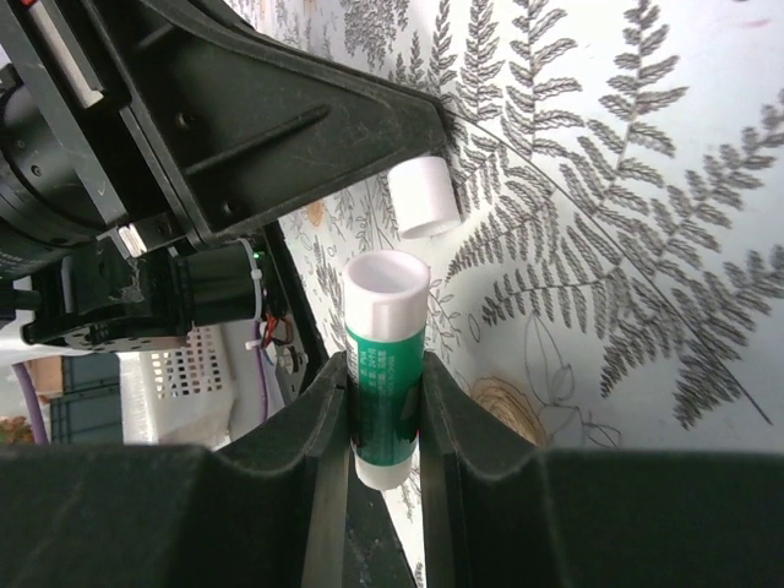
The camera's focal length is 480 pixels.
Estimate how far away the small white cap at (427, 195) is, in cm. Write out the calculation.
True size ~ 2.1 cm
Opposite edges: (392, 204), (454, 189)
Size in the image = sqrt((454 - 392)**2 + (204 - 189)**2) = 64 px
Distance from the camera = focal length * true size / size in the image = 480 * 2.1 / 64 = 15.8 cm
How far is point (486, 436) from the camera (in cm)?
8.4
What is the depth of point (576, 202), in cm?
11.4
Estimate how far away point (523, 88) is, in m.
0.123
